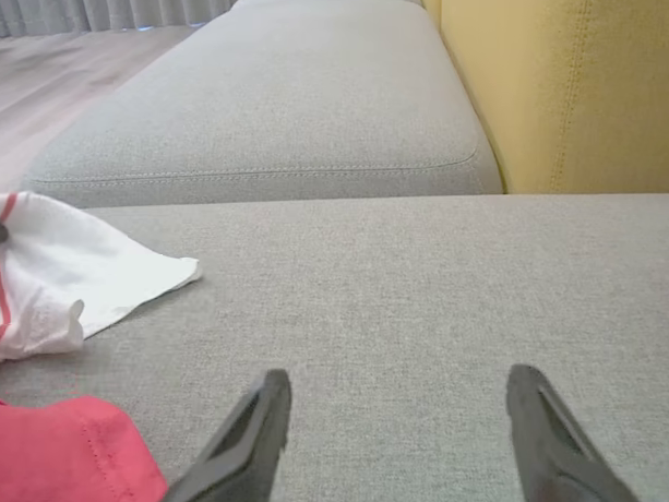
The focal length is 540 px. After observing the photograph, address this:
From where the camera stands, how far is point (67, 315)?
0.886 ft

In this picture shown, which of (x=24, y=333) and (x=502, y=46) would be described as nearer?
(x=24, y=333)

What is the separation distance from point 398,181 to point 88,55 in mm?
2941

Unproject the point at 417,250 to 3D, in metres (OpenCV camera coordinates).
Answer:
(0.051, 0.000, 0.333)

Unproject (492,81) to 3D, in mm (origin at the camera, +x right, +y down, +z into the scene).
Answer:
(205, -217, 717)

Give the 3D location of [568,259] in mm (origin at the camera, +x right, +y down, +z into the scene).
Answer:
(141, 4, 315)

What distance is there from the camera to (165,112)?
2.303 ft

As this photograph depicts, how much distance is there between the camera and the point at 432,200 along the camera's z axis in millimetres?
415

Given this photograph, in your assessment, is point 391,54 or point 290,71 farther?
point 391,54

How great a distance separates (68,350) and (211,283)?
8.1cm

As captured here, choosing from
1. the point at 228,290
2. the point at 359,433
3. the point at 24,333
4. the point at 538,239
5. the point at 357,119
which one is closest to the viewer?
the point at 359,433

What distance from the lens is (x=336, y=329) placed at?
268mm

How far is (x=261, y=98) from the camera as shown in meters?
0.708

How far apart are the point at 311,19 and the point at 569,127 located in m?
0.786

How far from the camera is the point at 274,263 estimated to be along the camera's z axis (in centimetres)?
33.2

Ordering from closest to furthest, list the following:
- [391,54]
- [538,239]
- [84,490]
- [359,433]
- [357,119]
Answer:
[84,490] → [359,433] → [538,239] → [357,119] → [391,54]

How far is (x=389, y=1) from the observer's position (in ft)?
4.738

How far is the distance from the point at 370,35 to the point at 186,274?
32.14 inches

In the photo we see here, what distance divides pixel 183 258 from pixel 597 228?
26.9 cm

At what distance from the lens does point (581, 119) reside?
19.94 inches

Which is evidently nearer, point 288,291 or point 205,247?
point 288,291

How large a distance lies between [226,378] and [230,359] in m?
0.013

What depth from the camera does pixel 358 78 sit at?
775mm
